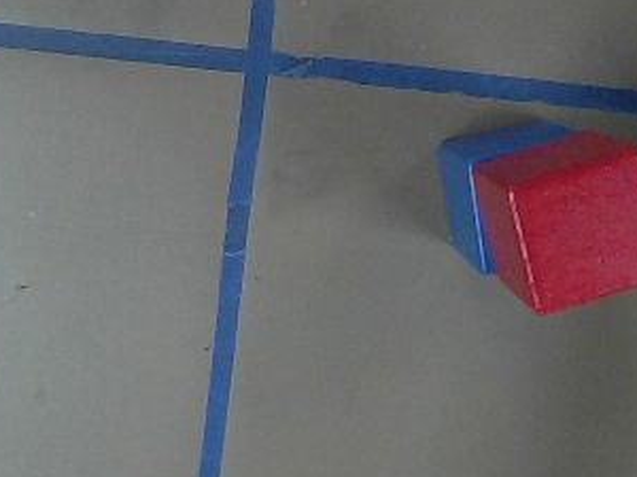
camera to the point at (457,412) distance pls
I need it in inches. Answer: 18 in
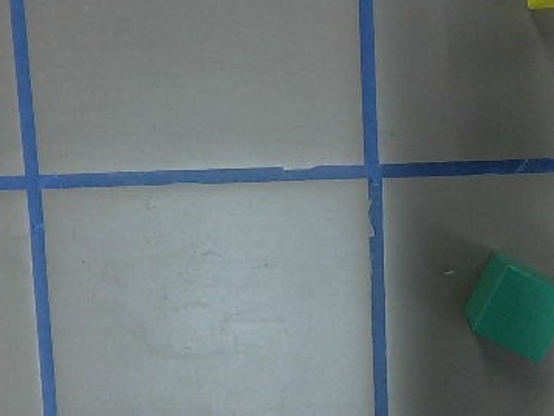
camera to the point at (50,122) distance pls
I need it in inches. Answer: 20 in
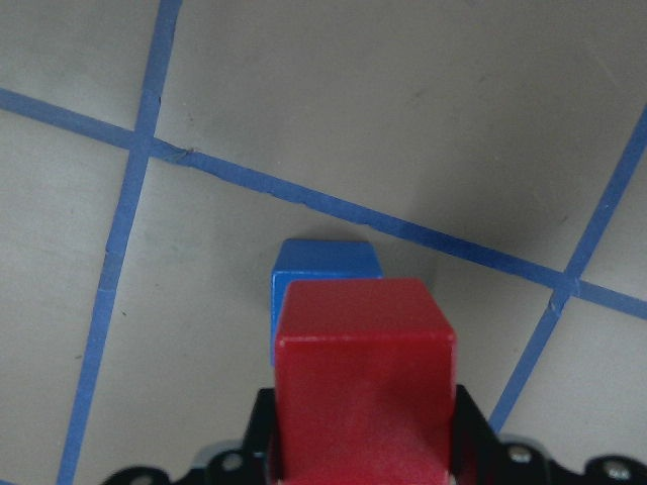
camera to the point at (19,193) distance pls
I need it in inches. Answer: 10 in
